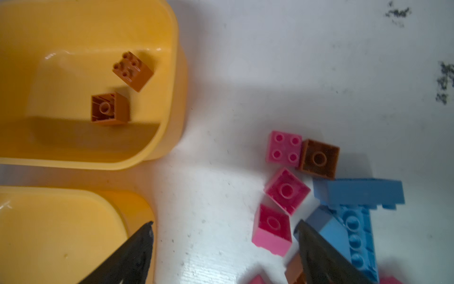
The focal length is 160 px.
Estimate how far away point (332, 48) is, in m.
0.197
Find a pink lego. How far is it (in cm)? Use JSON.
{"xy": [286, 189], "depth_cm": 16.3}
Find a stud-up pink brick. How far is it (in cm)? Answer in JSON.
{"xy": [272, 232], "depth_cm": 14.5}
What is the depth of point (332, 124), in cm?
18.4
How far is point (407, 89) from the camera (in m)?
0.182
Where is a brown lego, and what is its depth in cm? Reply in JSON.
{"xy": [130, 69], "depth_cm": 19.4}
